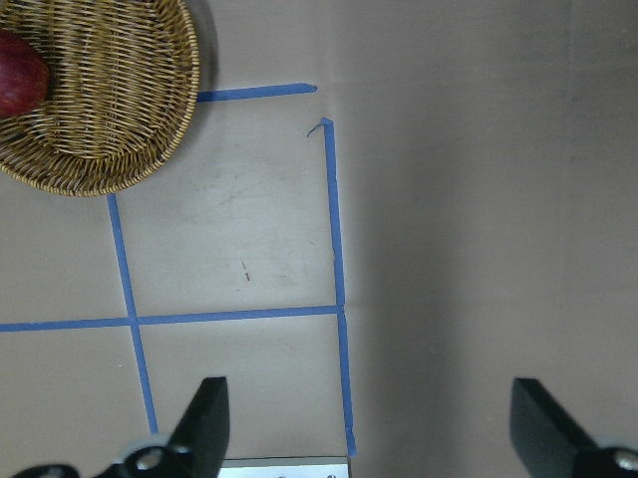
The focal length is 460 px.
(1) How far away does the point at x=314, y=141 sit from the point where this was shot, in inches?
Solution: 18.8 in
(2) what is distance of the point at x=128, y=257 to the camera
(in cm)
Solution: 51.3 cm
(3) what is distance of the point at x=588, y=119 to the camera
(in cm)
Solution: 45.9 cm
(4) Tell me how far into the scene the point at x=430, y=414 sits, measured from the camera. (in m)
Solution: 0.545 m
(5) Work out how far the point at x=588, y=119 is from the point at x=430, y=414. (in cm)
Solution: 36.6 cm
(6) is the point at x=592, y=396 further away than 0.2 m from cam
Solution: yes
